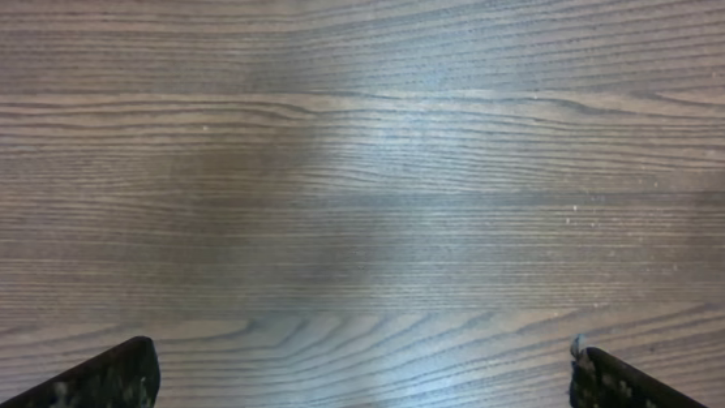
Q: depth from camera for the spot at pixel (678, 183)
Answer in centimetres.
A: 31.4 centimetres
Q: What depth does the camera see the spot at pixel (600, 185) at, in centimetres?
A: 31.1 centimetres
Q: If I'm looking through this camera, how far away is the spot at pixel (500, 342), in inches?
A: 12.8 inches
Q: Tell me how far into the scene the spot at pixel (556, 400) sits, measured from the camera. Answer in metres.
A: 0.333 metres
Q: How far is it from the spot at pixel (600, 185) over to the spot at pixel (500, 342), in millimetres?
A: 141 millimetres
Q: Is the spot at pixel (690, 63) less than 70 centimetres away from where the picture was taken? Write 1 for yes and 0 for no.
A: 1
